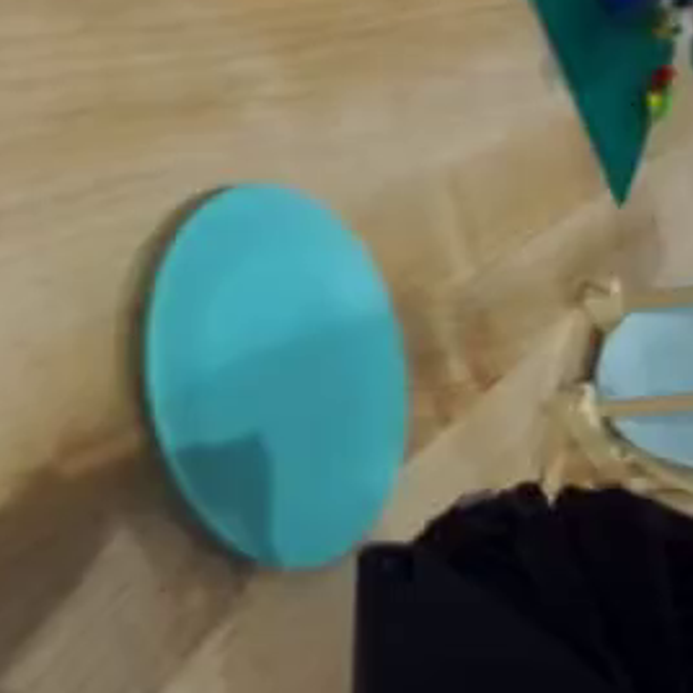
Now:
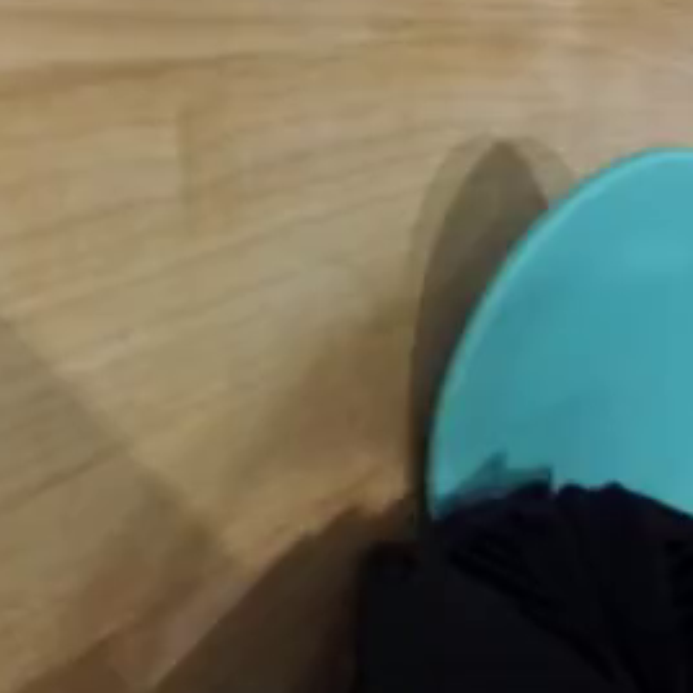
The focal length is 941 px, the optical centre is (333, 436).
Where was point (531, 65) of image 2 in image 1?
[235, 117]
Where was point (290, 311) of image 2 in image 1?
[2, 322]
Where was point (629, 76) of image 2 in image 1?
[364, 105]
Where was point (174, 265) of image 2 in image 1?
out of view
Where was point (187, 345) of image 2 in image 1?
out of view
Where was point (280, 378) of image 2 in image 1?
[0, 369]
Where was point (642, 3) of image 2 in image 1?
[368, 47]
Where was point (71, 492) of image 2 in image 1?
out of view
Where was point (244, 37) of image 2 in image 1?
out of view
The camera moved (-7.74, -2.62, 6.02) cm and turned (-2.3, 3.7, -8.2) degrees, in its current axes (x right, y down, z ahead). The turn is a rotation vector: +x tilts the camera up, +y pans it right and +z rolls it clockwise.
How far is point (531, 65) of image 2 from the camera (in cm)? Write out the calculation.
Same point in image 1: (235, 117)
Lens distortion: small
Without the rotation = (235, 117) rotated by (2.3, -3.7, 8.2) degrees = (222, 56)
Shift in x = 222 - 531 = -309 px
Pixels from centre = 222 - 333 = -111 px
Depth = (focal length * move right - pixels from centre * move ahead) / shift = (941 * (-7.74) - (-111) * 6.02) / (-309) = (-7283.34 - (-668.22)) / (-309) = -6615.12 / (-309) = 21.4 cm
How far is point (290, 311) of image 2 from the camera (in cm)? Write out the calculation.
Same point in image 1: (2, 322)
Lens distortion: small
Without the rotation = (2, 322) rotated by (2.3, -3.7, 8.2) degrees = (-47, 228)
Shift in x = -47 - 290 = -337 px
Pixels from centre = -47 - 333 = -380 px
Depth = (focal length * move right - pixels from centre * move ahead) / shift = (941 * (-7.74) - (-380) * 6.02) / (-337) = (-7283.34 - (-2287.6)) / (-337) = -4995.74 / (-337) = 14.8 cm
